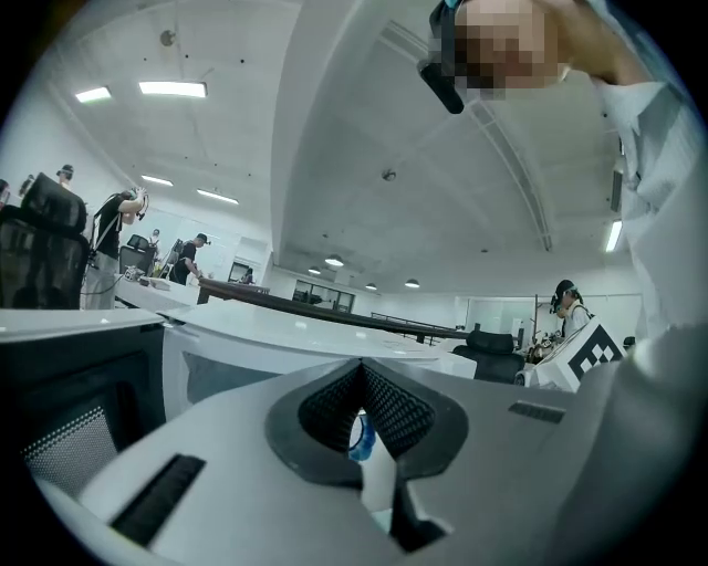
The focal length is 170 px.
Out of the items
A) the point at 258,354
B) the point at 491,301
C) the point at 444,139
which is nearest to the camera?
the point at 258,354

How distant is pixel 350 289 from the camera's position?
7.53 meters

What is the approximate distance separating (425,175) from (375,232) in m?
2.31

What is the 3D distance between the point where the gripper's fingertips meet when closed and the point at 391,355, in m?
0.12

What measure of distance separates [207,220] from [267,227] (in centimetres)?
184.2

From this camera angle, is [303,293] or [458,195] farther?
[303,293]

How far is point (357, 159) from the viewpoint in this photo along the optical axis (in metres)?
2.56

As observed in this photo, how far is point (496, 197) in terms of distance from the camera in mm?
2453

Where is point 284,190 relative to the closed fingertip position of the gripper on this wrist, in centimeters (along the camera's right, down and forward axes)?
(-83.1, -108.5, 159.9)

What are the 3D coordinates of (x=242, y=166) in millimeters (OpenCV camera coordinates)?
(-2708, -2719, 3081)

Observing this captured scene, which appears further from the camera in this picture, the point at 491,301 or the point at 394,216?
the point at 491,301

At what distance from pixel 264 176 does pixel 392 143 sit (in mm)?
3125

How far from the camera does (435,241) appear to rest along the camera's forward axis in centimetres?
447.6

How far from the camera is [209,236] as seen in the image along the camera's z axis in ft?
12.27

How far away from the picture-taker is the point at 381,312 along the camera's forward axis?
732.2 centimetres

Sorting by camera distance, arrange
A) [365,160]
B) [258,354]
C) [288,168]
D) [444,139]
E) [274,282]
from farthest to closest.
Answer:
[274,282] > [365,160] > [444,139] > [288,168] > [258,354]

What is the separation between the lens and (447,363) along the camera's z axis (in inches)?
8.49

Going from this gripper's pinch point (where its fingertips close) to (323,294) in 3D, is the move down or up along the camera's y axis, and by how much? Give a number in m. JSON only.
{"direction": "down", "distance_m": 0.593}

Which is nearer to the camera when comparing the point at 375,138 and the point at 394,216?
the point at 375,138

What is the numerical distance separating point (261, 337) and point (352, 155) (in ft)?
10.51

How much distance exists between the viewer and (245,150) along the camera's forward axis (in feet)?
8.63

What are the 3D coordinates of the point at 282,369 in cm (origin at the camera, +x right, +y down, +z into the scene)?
(-7.5, 9.2, 15.1)

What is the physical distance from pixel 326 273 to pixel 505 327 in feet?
22.91

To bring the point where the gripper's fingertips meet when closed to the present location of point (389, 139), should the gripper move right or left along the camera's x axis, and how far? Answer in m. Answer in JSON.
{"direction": "right", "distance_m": 0.504}

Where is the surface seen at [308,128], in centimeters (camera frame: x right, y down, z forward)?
(-39.5, -124.4, 106.5)

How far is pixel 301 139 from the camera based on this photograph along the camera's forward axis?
108.5cm

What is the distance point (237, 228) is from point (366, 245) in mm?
4151
